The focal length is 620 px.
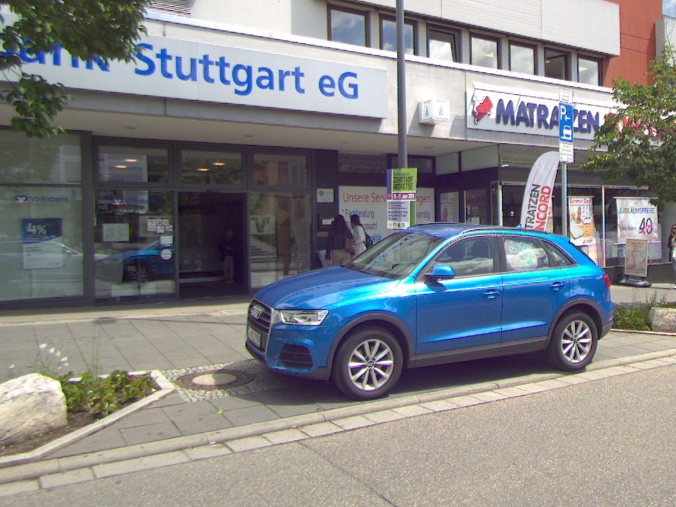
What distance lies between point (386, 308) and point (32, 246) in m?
8.07

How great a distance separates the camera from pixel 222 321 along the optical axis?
9.19 metres

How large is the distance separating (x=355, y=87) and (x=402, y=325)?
21.1ft

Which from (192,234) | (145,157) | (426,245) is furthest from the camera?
(192,234)

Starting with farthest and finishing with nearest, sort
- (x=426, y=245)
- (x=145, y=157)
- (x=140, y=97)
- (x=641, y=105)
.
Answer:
(x=145, y=157), (x=641, y=105), (x=140, y=97), (x=426, y=245)

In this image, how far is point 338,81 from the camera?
37.0ft

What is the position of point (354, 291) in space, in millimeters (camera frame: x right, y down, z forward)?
(166, 332, 5820)

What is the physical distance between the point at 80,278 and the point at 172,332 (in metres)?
4.05

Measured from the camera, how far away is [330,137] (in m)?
13.4

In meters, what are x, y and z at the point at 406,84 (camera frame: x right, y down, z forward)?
(1.37, -3.24, 12.15)

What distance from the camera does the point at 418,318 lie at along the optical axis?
239 inches

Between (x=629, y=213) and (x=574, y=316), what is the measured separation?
10.3 m

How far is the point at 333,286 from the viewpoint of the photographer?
19.5 feet

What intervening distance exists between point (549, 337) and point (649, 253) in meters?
12.4

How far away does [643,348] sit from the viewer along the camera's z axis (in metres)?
7.58

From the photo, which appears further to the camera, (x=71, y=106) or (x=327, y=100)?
(x=327, y=100)

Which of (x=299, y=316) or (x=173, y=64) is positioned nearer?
(x=299, y=316)

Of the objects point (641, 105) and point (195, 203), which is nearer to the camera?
point (641, 105)

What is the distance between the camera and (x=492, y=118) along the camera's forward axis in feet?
42.9

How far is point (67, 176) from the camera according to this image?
11821 mm

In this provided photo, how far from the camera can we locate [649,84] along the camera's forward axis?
1082 cm

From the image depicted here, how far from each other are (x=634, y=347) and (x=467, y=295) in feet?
9.76

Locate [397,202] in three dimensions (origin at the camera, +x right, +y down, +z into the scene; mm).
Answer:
(875, -709, 8922)
